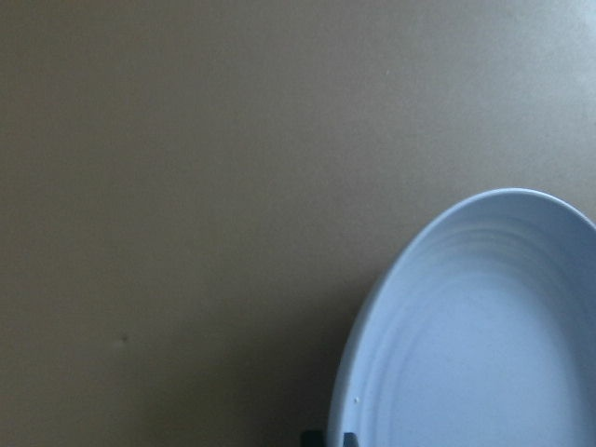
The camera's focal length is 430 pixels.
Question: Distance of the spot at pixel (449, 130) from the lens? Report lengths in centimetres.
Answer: 23.2 cm

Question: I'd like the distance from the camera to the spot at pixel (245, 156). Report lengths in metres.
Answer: 0.193 m

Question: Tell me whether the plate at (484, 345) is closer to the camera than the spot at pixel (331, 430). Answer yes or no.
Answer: no

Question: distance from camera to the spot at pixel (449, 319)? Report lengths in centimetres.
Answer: 20.0 cm

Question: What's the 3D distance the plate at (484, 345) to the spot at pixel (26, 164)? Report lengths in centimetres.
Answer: 21.3 cm

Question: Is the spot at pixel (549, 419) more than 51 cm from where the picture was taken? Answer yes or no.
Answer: no

